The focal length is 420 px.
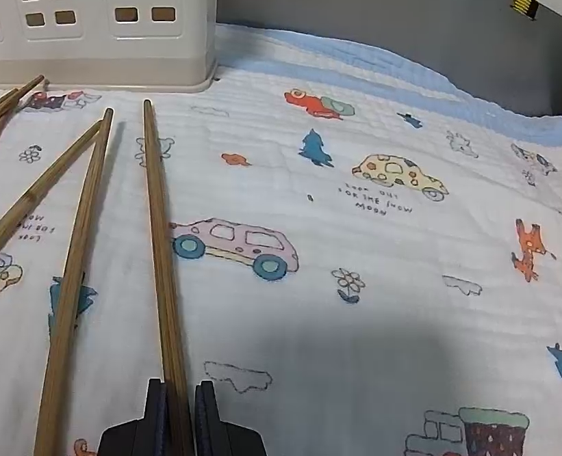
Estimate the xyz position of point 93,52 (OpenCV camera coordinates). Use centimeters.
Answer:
(-11.0, -11.5, 23.1)

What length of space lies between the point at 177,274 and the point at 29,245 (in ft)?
0.208

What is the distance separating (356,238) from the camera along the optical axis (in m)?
0.184

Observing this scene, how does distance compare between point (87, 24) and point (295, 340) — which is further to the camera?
point (87, 24)

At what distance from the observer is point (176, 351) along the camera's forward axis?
0.129 metres

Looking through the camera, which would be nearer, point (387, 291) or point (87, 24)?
point (387, 291)

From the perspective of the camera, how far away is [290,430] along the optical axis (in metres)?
0.120

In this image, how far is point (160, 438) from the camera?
8.2cm

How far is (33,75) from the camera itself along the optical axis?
24.0 centimetres

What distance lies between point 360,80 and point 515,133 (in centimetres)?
14.2

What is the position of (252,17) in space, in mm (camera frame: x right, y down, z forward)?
(-14, -184, 336)

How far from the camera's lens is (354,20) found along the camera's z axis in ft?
1.094

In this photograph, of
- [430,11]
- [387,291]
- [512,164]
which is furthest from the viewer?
[430,11]

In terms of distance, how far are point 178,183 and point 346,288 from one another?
0.290 ft

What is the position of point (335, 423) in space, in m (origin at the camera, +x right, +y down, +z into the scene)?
(0.020, 0.061, 0.124)

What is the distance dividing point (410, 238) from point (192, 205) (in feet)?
0.331

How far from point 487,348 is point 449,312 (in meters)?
0.023

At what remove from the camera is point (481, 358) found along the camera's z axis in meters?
0.152

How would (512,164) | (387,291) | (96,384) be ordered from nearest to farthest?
(96,384) → (387,291) → (512,164)

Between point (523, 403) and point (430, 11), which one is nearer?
point (523, 403)

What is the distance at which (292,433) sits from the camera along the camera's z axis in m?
0.119

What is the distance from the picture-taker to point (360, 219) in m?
0.194

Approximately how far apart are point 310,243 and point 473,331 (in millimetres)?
80
